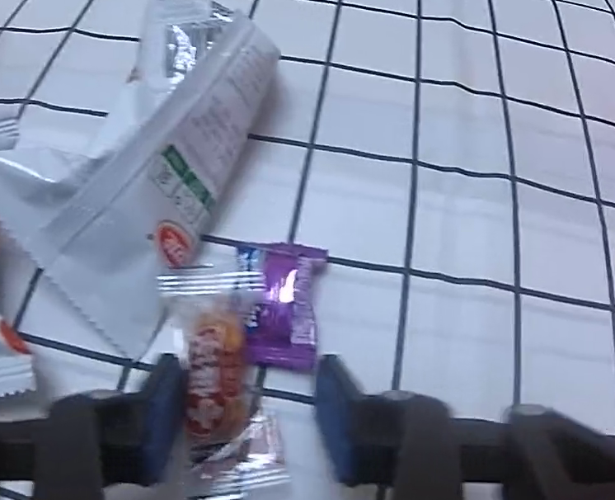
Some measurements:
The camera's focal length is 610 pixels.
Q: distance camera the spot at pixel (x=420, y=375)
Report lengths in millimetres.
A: About 160 mm.
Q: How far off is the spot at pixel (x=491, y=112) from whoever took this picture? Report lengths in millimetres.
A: It's about 219 mm away.
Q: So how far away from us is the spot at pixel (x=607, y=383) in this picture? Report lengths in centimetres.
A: 16.3 cm or so.
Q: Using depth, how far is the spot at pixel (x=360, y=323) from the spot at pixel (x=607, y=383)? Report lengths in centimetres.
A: My estimate is 7.7 cm.
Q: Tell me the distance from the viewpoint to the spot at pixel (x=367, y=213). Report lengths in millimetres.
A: Somewhere near 188 mm.
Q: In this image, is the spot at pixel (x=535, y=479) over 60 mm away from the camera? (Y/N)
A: Y.
